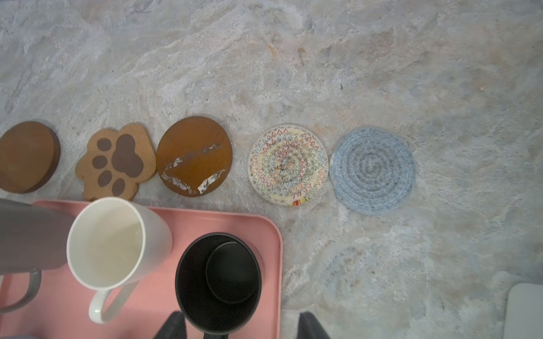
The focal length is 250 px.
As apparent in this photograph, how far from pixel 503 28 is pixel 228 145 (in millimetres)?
417

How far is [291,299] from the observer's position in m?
0.31

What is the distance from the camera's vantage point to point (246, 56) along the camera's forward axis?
405 millimetres

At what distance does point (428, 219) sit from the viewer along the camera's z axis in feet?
1.09

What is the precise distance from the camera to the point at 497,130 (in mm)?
361

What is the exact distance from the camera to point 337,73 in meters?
0.39

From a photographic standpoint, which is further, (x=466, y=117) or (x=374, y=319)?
(x=466, y=117)

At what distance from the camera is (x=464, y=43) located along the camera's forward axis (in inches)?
15.70

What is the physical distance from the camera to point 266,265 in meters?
0.32

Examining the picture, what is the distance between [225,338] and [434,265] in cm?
25.4

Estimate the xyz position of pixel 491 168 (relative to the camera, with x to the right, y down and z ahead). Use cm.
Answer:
(27.0, 0.0, 34.8)

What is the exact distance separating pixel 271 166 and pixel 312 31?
8.43 inches

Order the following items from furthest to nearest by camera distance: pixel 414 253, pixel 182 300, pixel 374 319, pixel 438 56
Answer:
pixel 438 56
pixel 414 253
pixel 374 319
pixel 182 300

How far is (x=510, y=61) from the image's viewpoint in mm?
389

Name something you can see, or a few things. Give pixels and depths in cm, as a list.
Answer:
- cream woven coaster (288, 165): 35.1 cm
- paw coaster (116, 165): 35.5 cm
- grey-blue coaster (372, 171): 34.7 cm
- scuffed wooden round (195, 155): 35.3 cm

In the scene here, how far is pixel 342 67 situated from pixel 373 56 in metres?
0.05

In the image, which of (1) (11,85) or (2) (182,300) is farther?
(1) (11,85)

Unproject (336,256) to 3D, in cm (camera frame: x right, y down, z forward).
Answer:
(7.8, 10.2, 32.1)
